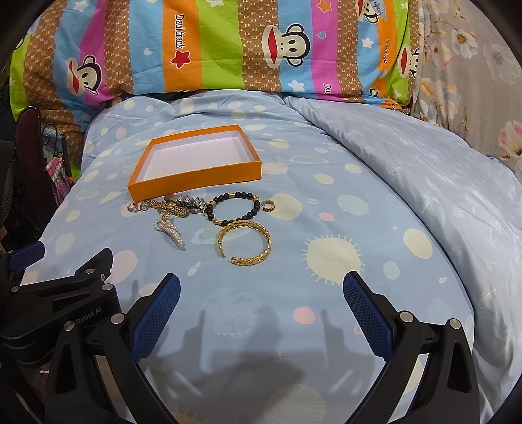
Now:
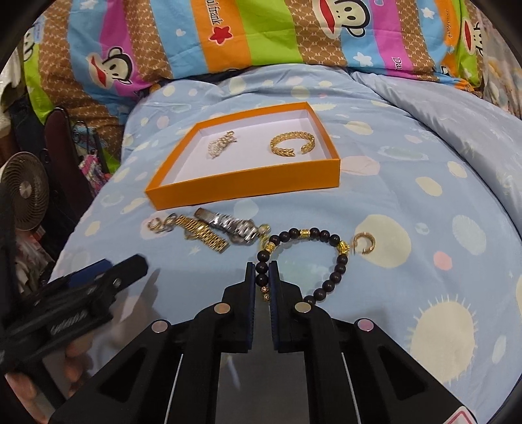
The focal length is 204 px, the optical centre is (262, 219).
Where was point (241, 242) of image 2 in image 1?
[196, 211]
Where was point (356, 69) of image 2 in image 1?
[289, 94]
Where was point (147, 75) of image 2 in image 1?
[113, 87]
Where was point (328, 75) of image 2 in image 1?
[263, 100]
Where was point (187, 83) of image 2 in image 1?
[145, 100]
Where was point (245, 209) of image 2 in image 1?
[197, 194]
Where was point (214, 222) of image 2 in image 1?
[179, 200]
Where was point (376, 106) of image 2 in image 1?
[297, 127]
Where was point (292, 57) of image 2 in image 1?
[236, 83]
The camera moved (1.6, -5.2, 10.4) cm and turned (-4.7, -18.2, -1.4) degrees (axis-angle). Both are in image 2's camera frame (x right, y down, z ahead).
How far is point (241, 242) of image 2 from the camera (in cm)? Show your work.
Match in image 1: (196, 211)
Lens distortion: small
With the camera's turn undone = (196, 211) rotated by (4.7, 18.2, 1.4) degrees = (263, 194)
Disparity in y = 194 - 242 = -48 px
Pixels from centre = 194 - 219 = -25 px
Depth = (focal length * move down - pixels from centre * move ahead) / disparity = (204 * (-5.2) - (-25) * 10.4) / (-48) = (-1060.8 - (-260)) / (-48) = -800.8 / (-48) = 16.7 cm
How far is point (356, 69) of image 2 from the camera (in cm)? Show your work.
Match in image 1: (289, 94)
Lens distortion: too large to triangulate
Estimated depth: about 46.7 cm
